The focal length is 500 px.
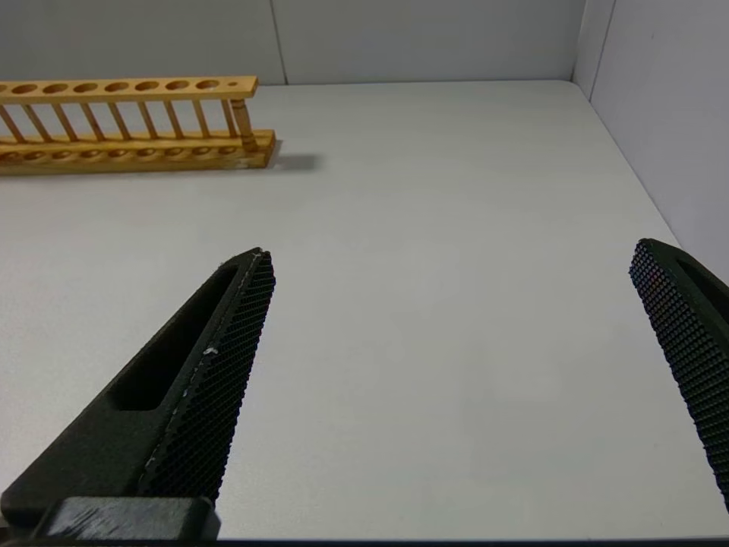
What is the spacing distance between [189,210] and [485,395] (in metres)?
0.324

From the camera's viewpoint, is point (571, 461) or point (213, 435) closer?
point (213, 435)

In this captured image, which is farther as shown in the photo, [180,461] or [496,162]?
[496,162]

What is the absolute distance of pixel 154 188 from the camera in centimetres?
50.4

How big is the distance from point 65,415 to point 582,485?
0.280 m

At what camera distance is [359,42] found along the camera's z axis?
0.669 meters

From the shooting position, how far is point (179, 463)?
70 mm

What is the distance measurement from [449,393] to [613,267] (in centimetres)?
17.9

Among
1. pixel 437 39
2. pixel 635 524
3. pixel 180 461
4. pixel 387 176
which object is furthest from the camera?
pixel 437 39

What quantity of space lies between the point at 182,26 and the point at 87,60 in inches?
5.92

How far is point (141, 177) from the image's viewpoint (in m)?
0.523

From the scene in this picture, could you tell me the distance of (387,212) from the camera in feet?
1.454

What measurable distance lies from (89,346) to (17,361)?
0.040 m

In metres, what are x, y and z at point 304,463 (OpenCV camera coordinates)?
(-0.030, 0.095, 0.251)

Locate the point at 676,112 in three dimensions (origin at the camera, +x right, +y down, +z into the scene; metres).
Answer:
(0.271, -0.140, 0.404)

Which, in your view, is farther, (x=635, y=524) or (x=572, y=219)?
(x=572, y=219)

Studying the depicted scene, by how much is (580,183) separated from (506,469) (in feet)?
1.051

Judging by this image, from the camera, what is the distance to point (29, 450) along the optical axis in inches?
10.77

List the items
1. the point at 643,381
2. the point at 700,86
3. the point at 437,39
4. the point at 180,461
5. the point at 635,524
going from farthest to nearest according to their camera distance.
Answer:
the point at 437,39
the point at 700,86
the point at 643,381
the point at 635,524
the point at 180,461

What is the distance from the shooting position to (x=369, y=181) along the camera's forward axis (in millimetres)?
492

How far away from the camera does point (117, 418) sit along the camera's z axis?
72 millimetres

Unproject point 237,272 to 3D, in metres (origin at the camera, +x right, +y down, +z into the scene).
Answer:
(-0.027, 0.000, 0.109)

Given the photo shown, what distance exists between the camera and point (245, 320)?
3.98 inches
